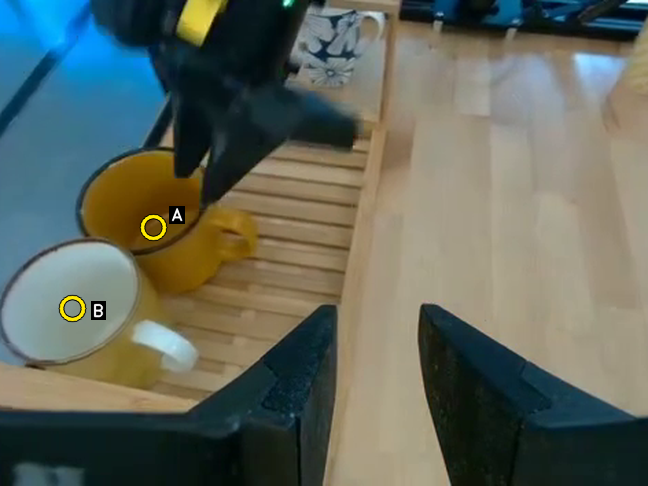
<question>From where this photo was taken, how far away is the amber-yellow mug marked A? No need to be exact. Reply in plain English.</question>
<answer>Along the camera's viewing axis, the amber-yellow mug marked A is 0.43 m out.</answer>
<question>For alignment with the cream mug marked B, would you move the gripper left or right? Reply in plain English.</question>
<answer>To reach the cream mug marked B, the hand has to go left.</answer>
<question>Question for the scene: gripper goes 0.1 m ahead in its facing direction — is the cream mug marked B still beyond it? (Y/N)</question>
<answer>Y</answer>
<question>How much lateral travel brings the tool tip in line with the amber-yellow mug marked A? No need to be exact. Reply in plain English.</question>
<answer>The arm's lateral step to align the jaws with the amber-yellow mug marked A is 0.19 m to the left.</answer>
